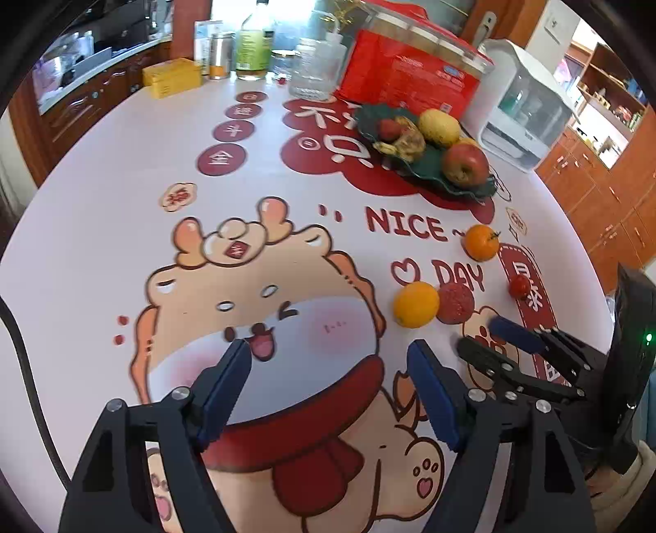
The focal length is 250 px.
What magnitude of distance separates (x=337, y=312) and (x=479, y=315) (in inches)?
5.42

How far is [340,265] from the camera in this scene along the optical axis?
0.19 metres

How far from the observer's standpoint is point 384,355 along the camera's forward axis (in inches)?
6.47

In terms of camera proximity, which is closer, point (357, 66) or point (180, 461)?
point (180, 461)

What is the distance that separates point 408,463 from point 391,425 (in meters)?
0.03

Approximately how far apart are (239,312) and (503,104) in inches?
24.80

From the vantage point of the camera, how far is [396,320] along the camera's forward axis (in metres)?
0.18

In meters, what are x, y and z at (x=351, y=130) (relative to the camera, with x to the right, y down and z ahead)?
(0.036, -0.212, 0.317)

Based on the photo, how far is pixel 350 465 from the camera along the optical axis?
0.12 m

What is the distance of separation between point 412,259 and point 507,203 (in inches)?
11.59

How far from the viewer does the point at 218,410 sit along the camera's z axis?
0.243 ft

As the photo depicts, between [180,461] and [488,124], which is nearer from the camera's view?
[180,461]

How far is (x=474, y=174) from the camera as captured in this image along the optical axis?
255 millimetres

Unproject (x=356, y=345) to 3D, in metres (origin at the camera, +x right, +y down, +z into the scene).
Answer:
(0.020, 0.045, 0.164)

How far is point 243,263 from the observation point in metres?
0.17

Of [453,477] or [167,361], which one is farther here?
[167,361]

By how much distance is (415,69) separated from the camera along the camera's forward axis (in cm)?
31.2
